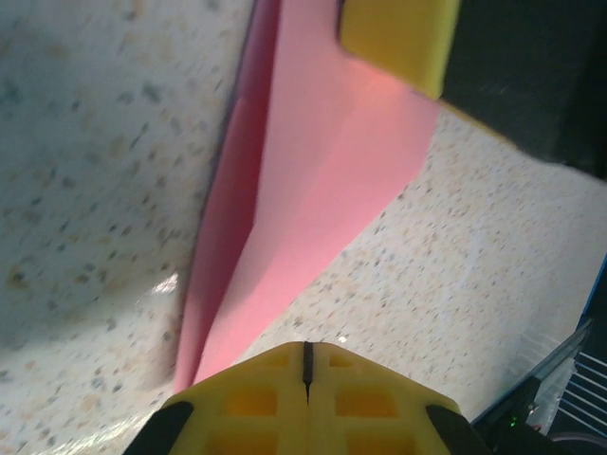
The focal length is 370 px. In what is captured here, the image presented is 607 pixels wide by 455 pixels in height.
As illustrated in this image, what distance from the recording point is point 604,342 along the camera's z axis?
551mm

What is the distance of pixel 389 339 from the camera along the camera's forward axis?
7.65 inches

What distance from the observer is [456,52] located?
89 millimetres

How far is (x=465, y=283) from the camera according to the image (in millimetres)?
233

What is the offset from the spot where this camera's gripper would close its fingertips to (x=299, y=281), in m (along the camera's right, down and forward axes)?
(-0.003, -0.014, 0.045)

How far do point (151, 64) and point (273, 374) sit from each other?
0.074 m

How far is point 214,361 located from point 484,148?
0.167m

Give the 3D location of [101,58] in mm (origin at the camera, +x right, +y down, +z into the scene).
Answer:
(-43, -36, 78)

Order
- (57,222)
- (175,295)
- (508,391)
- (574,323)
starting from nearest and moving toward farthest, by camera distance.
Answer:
(57,222)
(175,295)
(508,391)
(574,323)

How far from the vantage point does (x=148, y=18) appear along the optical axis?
0.081m

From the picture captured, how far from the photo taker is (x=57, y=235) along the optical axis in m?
0.084

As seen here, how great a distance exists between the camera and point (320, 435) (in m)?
0.055

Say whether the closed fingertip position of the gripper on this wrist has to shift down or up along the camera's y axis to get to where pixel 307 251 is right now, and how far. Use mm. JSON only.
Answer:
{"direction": "up", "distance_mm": 25}

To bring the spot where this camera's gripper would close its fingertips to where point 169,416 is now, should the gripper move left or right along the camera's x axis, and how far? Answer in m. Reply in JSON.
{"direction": "left", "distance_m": 0.023}

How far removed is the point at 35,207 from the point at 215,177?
0.139ft

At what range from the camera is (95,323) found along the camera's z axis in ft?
0.314

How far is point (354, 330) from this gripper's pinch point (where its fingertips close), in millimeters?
82

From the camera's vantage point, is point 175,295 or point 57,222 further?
point 175,295

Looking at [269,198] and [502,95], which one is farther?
[269,198]

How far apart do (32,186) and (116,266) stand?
27mm

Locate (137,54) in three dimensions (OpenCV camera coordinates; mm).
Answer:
(-37, -39, 82)

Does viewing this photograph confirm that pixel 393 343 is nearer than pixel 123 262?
No

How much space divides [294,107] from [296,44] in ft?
0.058

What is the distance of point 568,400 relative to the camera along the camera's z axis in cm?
57.4

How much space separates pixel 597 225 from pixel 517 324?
0.175 meters

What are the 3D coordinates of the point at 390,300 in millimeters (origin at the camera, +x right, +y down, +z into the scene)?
(43, 36, 182)

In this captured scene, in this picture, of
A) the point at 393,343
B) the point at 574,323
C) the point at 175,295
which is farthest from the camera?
the point at 574,323
